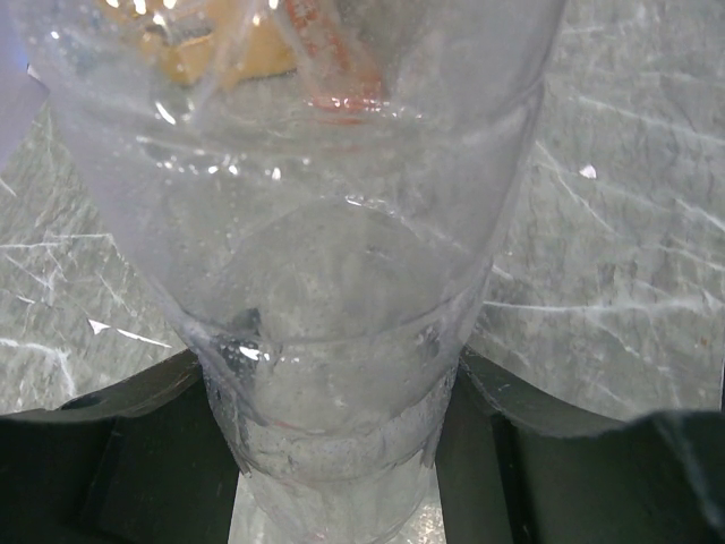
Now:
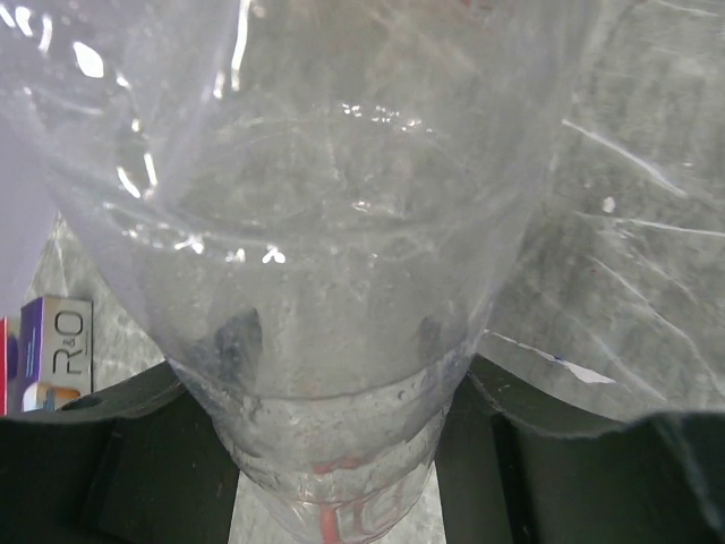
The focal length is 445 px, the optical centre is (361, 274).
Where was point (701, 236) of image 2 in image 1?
[527, 310]
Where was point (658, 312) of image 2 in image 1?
hidden
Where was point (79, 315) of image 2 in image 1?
out of view
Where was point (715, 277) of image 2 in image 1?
[541, 343]
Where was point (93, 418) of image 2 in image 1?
on the gripper
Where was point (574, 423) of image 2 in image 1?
on the gripper
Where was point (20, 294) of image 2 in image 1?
out of view
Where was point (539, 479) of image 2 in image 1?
on the gripper
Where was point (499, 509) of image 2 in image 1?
on the gripper
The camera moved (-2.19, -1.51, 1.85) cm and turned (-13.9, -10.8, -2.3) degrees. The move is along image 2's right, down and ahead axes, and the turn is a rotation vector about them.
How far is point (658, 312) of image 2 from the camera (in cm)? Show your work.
In image 1: hidden, so can't triangulate
Estimated depth ≈ 21.0 cm
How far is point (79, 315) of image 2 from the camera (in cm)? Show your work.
In image 1: out of view, so can't triangulate
Estimated depth ≈ 44.0 cm
